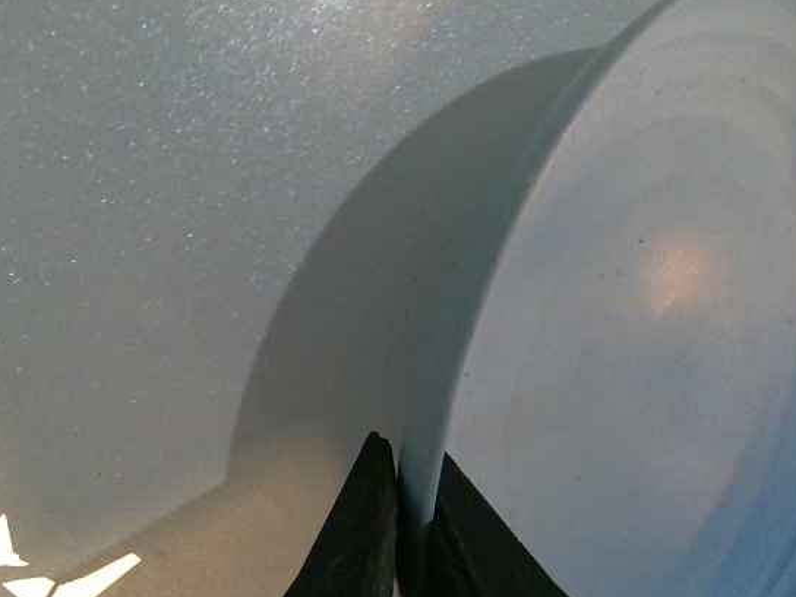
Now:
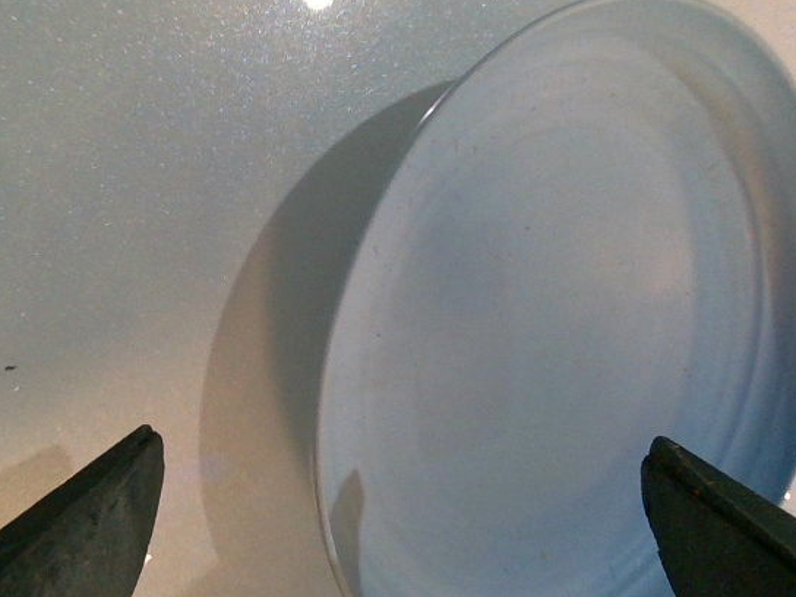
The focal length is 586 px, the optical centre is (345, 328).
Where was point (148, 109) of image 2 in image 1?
[168, 70]
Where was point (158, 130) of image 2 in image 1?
[182, 102]
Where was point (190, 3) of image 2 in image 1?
out of view
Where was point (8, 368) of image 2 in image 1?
out of view
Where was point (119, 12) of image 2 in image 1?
out of view
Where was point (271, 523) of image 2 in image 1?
out of view
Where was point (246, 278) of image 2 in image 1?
[294, 305]
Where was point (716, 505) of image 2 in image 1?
on the gripper
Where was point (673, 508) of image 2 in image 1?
on the gripper
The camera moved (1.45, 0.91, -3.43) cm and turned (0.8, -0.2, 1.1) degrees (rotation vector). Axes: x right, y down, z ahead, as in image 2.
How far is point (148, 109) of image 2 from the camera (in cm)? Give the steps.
In image 1: (168, 70)
Lens distortion: small
With the camera's turn undone = (168, 70) rotated by (-0.8, 0.2, -1.1) degrees = (166, 83)
Parallax in y = 83 - 109 = -26 px
Pixels from centre = 83 - 328 = -245 px
Depth = (focal length * move down - pixels from centre * move ahead) / parallax = (586 * 0.91 - (-245) * (-3.43)) / (-26) = (533.26 - 840.35) / (-26) = -307.09 / (-26) = 11.8 cm
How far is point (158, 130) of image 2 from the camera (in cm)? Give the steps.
In image 1: (182, 102)
Lens distortion: small
With the camera's turn undone = (182, 102) rotated by (-0.8, 0.2, -1.1) degrees = (181, 115)
Parallax in x = 181 - 158 = 23 px
Pixels from centre = 181 - 345 = -164 px
Depth = (focal length * move right - pixels from centre * move ahead) / parallax = (586 * 1.45 - (-164) * (-3.43)) / 23 = (849.7 - 562.52) / 23 = 287.18 / 23 = 12.5 cm
